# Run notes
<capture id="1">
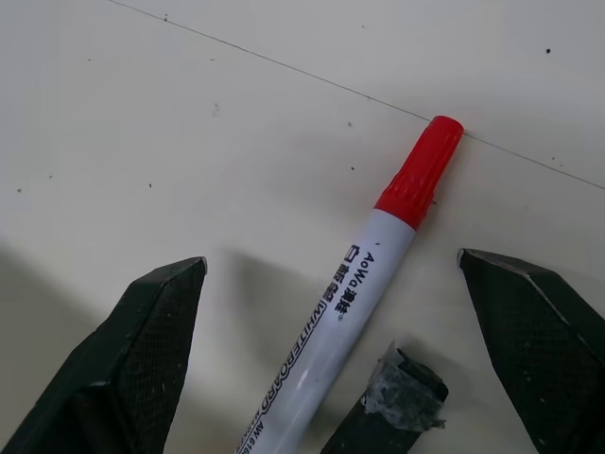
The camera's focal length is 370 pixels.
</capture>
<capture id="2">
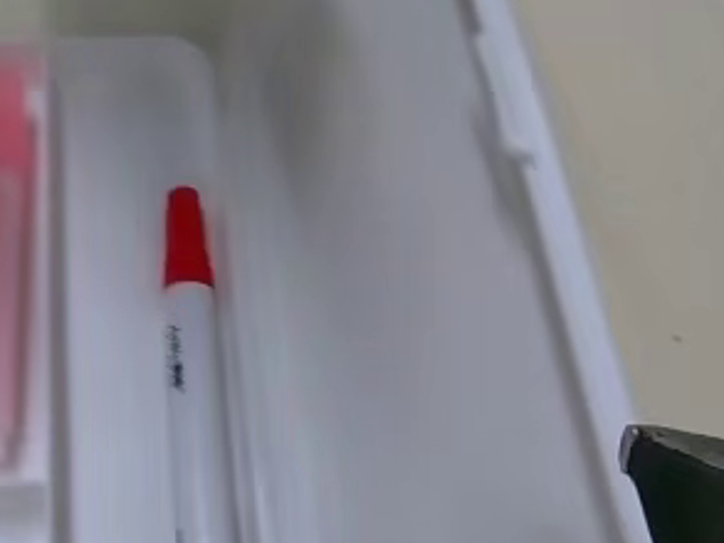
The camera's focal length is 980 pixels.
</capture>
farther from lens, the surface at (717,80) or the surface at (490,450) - The surface at (717,80).
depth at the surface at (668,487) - 0.097 metres.
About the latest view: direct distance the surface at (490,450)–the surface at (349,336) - 0.054 metres.
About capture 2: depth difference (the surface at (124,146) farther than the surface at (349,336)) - 0.055 metres.
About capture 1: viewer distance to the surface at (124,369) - 0.058 metres.
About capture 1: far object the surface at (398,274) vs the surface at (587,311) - The surface at (398,274).
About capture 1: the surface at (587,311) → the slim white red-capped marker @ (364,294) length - 0.048 metres.
